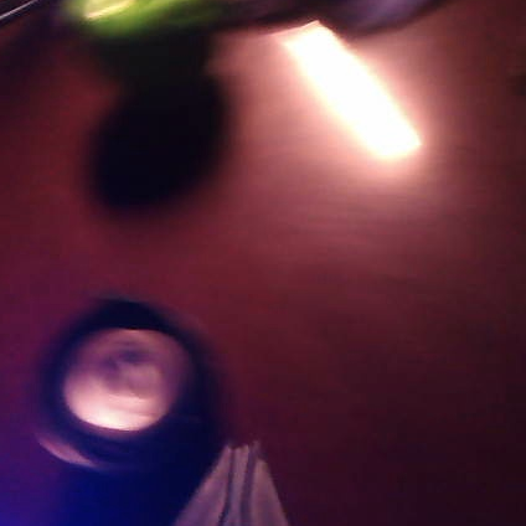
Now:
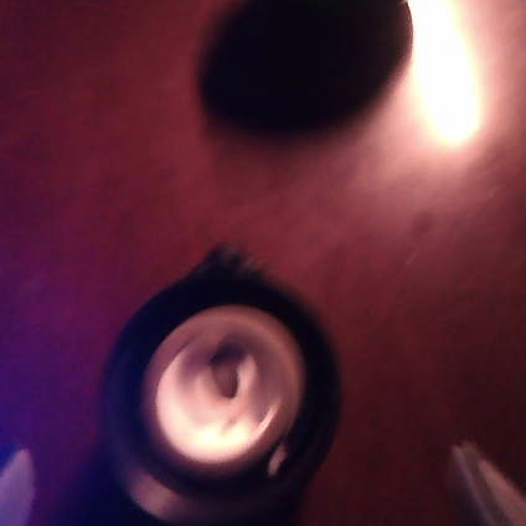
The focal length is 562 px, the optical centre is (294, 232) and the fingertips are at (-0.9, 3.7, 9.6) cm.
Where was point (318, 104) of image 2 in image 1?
[174, 173]
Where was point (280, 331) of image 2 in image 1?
[161, 340]
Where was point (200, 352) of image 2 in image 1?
[106, 362]
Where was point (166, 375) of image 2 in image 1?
[82, 382]
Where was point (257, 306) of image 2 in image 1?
[140, 326]
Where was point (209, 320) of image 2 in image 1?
[106, 343]
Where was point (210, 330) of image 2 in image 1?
[109, 348]
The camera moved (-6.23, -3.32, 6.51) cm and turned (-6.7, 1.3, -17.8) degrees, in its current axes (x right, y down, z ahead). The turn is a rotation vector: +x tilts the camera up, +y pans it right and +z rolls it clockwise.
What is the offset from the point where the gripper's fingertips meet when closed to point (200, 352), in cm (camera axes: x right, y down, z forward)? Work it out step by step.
Match in image 1: (106, 362)
Lens distortion: small
Corrected for the turn = (106, 362) rotated by (6.7, -1.3, 17.8) degrees = (74, 231)
Parallax in x = 74 − 200 = -126 px
Pixels from centre = 74 − 294 = -220 px
Depth = (focal length × move right − pixels from centre × move ahead) / parallax = (562 × (-6.23) − (-220) × 6.51) / (-126) = (-3501.26 − (-1432.2)) / (-126) = -2069.06 / (-126) = 16.4 cm
Right of the camera = (x − centre x) × depth / focal length = (200 − 294) × 16.4 / 562 = -2.7 cm
Down from the camera = (y − centre y) × depth / focal length = (352 − 232) × 16.4 / 562 = 3.5 cm
Offset = (right, down, depth) − fingertips = (-2.7, 3.5, 16.4) − (-0.9, 3.7, 9.6) = (-1.8, -0.2, 6.8) cm
Between the fingers? no
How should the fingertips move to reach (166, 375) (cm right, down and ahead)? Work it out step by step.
Match in image 1: (82, 382)
Lens distortion: small
Corrected for the turn = (82, 382) rotated by (6.7, -1.3, 17.8) degrees = (46, 243)
Parallax in y = 243 − 375 = -132 px
Pixels from centre = 243 − 232 = 11 px
Depth = (focal length × move down − pixels from centre × move ahead) / parallax = (562 × (-3.32) − 11 × 6.51) / (-132) = (-1865.84 − 71.61) / (-132) = -1937.45 / (-132) = 14.7 cm
Right of the camera = (x − centre x) × depth / focal length = (166 − 294) × 14.7 / 562 = -3.3 cm
Down from the camera = (y − centre y) × depth / focal length = (375 − 232) × 14.7 / 562 = 3.7 cm
Offset = (right, down, depth) − fingertips = (-3.3, 3.7, 14.7) − (-0.9, 3.7, 9.6) = (-2.4, 0.0, 5.1) cm
Between the fingers? no
